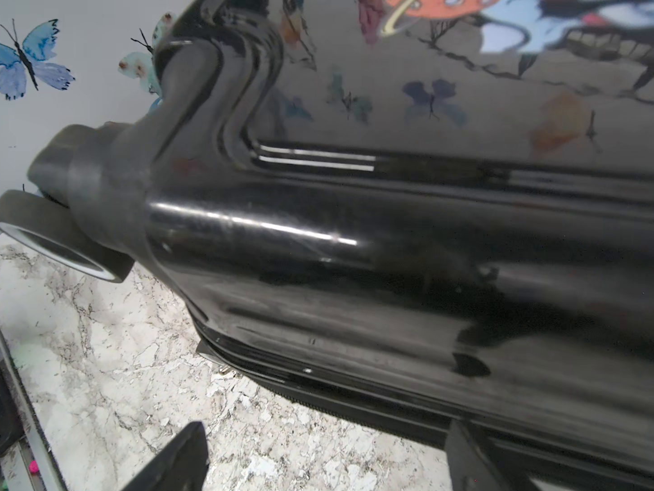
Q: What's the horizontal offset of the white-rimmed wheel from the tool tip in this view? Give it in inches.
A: 4.5 left
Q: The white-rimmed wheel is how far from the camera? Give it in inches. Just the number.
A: 4.7
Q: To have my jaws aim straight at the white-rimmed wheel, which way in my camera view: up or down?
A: up
